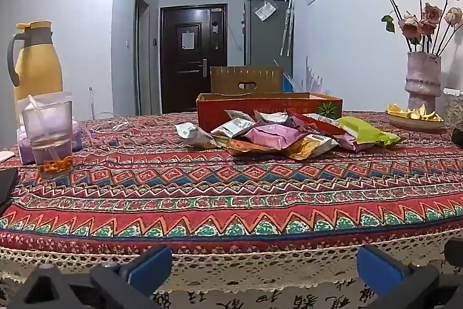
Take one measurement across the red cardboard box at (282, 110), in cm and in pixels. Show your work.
Real size ≈ 31.6 cm
Edge pixels: (197, 113), (342, 108)
Apparent size = √((342 − 197)² + (113 − 108)²) = 145 px
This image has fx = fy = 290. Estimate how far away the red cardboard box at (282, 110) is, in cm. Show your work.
Distance from the camera = focal length × real size / apparent size = 290 × 31.6 / 145 = 63.2 cm
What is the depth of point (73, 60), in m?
2.34
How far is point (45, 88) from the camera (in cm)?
49.2
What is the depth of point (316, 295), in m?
0.21
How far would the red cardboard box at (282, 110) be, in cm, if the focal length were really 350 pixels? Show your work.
Distance from the camera = focal length × real size / apparent size = 350 × 31.6 / 145 = 76.3 cm
